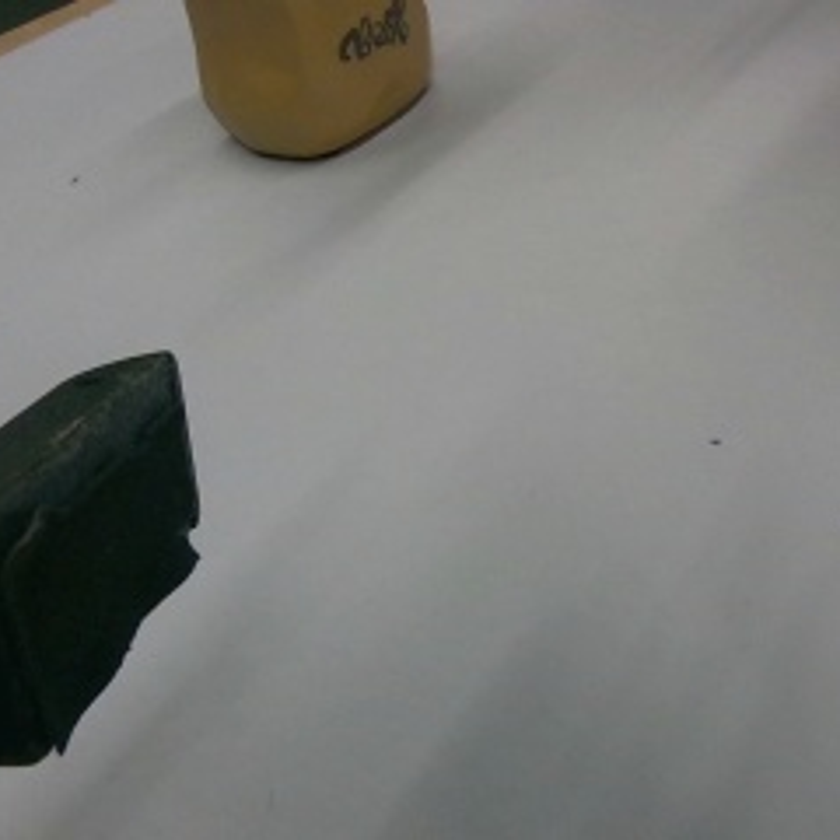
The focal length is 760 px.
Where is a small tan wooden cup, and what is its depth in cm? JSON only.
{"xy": [306, 71], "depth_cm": 23.9}
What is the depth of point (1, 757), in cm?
6.9
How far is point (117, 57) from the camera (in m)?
0.351
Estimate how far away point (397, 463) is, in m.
0.170
